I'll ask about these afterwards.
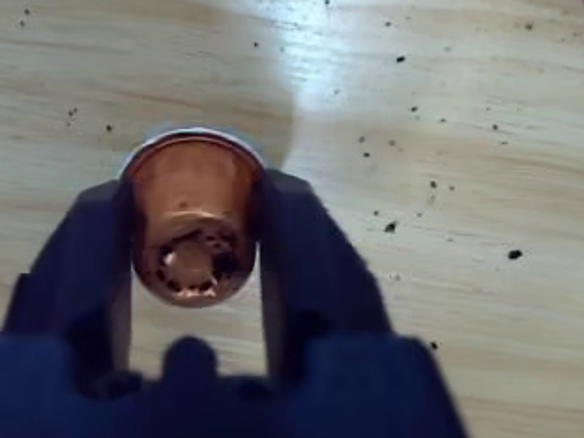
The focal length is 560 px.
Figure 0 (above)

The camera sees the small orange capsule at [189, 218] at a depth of 10.0 centimetres.
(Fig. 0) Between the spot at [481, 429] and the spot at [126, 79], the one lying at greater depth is the spot at [481, 429].
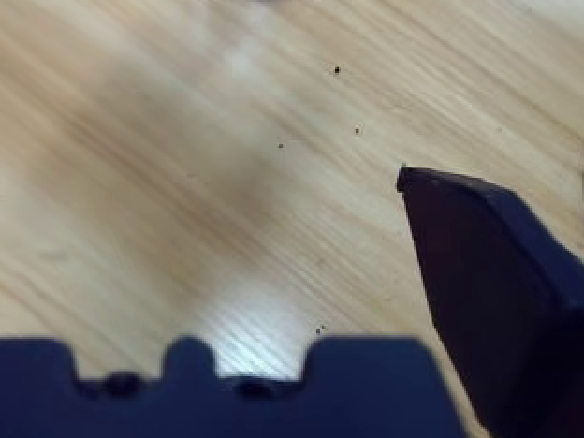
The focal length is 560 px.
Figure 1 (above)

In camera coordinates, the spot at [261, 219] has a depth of 27.8 centimetres.
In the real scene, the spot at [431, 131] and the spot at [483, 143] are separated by 2.7 centimetres, point to point.
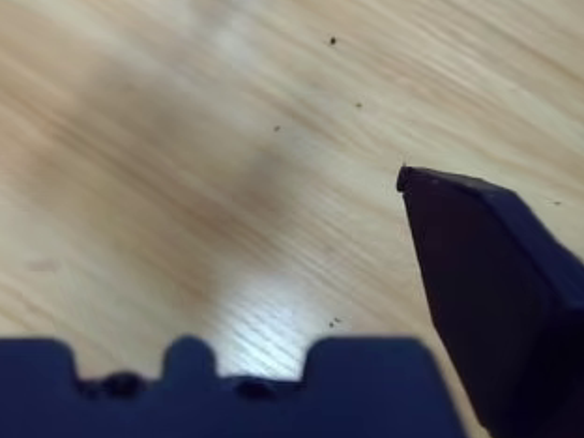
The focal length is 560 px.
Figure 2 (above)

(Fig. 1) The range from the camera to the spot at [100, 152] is 26.5 centimetres.
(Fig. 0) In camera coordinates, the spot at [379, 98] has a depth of 12.1 centimetres.
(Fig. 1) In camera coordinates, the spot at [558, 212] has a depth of 30.4 centimetres.
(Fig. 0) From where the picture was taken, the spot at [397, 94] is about 12.2 centimetres away.
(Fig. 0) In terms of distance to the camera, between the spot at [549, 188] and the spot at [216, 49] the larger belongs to the spot at [549, 188].
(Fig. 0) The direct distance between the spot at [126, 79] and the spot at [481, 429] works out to 14.8 centimetres.
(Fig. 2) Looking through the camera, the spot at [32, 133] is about 24.2 centimetres away.
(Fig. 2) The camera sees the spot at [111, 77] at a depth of 24.9 centimetres.
